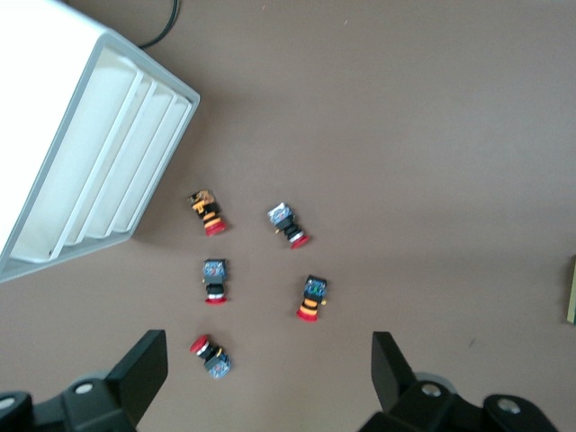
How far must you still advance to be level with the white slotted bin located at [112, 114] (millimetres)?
249 millimetres
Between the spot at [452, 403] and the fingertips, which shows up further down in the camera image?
the spot at [452, 403]
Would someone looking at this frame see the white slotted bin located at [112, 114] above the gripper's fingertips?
yes
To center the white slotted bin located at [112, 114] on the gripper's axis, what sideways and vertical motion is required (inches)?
7.7 inches to the left; 6.4 inches up
